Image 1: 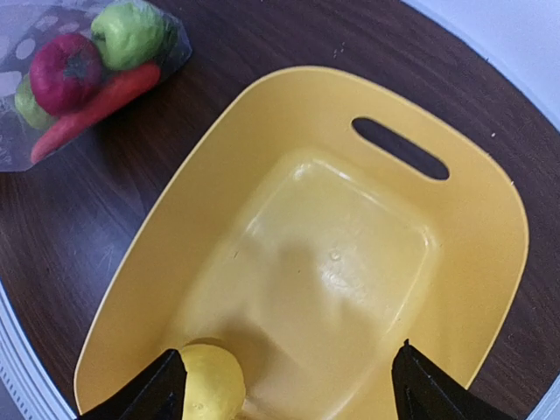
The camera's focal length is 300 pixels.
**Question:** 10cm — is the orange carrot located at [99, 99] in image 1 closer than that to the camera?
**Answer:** no

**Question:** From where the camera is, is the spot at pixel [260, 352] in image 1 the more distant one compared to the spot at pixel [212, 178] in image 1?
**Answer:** yes

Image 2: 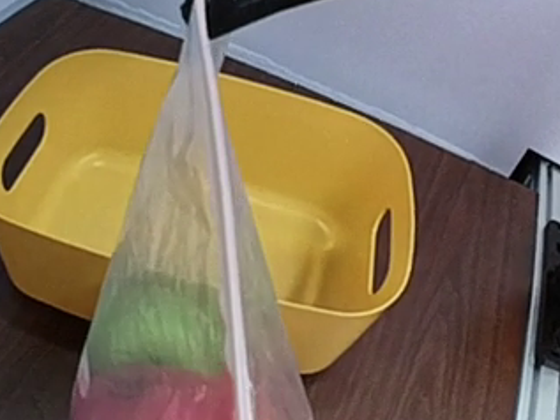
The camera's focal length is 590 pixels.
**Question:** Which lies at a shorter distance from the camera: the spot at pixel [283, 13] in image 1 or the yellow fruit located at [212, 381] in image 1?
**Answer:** the yellow fruit located at [212, 381] in image 1

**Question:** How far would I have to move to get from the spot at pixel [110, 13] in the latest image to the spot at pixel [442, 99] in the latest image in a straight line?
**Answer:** 44.6cm

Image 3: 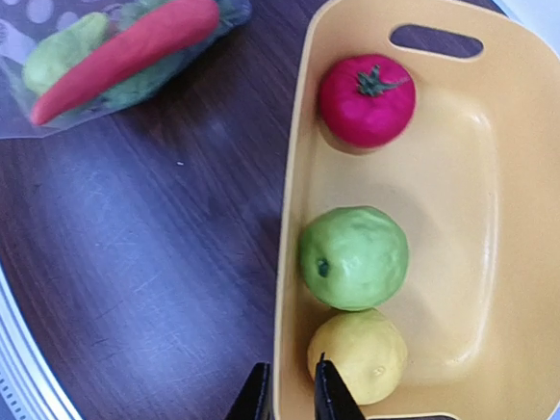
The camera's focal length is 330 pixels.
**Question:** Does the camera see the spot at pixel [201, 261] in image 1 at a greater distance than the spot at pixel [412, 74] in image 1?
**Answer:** no

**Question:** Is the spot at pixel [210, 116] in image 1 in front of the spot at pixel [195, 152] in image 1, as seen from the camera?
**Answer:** no

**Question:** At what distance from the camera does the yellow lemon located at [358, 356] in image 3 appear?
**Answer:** 19.8cm

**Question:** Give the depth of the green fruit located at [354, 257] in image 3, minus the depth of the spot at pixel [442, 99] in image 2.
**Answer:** -52.2cm

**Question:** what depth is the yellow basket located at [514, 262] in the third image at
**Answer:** 23.4cm

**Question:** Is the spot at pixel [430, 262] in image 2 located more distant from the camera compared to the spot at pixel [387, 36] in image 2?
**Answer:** no

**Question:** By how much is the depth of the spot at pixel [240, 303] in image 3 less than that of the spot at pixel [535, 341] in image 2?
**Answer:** 24.9cm

